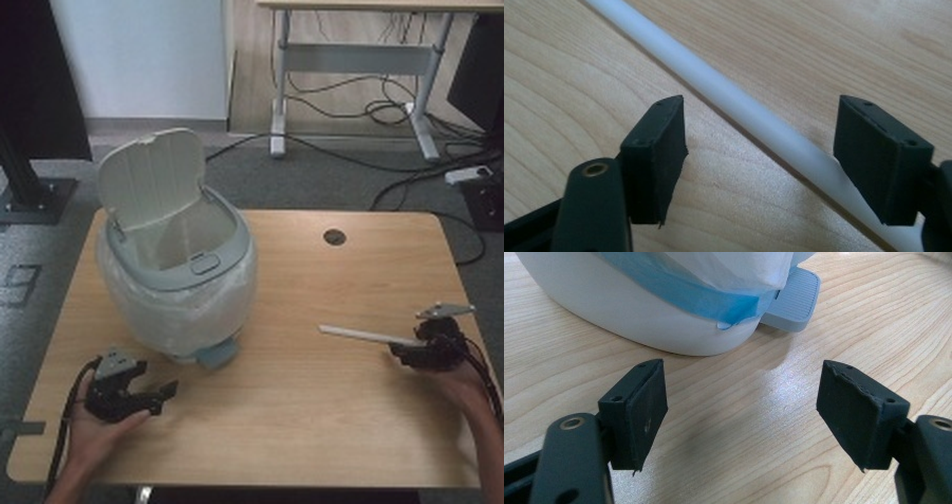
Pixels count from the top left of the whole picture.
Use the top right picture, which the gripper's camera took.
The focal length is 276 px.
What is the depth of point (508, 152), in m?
0.115
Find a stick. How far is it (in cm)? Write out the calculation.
Position in the image: (709, 81)
Edge pixels: (723, 113), (741, 90)
Span in the image = sqrt((741 - 723)^2 + (113 - 90)^2) = 29 px
Actual span: about 1.3 cm
Distance from the camera = focal length * actual span / span in the image = 276 * 1.3 / 29 = 12.4 cm
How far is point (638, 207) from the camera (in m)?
0.067
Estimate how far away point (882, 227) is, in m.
0.085
